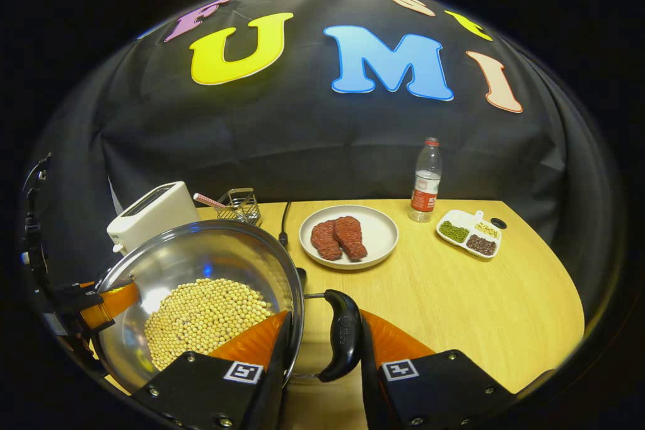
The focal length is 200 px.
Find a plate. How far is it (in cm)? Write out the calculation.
Location: (379, 229)
Edges: (299, 237), (398, 237)
Span in pixels = 398 - 299 = 99 px
Actual span ~ 20.4 cm
Depth = focal length * actual span / span in pixels = 200 * 20.4 / 99 = 41.2 cm
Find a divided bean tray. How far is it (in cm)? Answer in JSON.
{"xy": [460, 219], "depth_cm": 42.0}
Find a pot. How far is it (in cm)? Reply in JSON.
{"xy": [214, 249], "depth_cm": 23.4}
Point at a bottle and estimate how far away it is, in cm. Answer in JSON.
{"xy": [430, 161], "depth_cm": 37.1}
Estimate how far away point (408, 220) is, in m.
0.463
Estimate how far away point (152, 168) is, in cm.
45.5
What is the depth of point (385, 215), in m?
0.444
